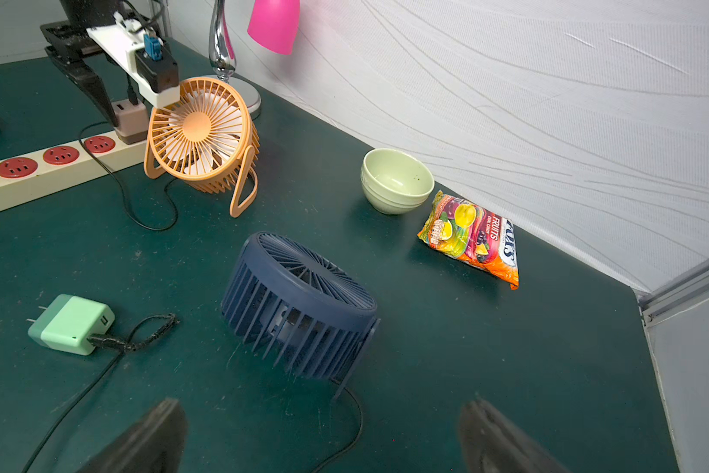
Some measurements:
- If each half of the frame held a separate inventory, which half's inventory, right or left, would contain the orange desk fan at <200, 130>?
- Left
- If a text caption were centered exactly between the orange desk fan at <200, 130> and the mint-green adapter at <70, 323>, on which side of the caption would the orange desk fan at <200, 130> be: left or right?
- Right
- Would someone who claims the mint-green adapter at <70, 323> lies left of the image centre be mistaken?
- No
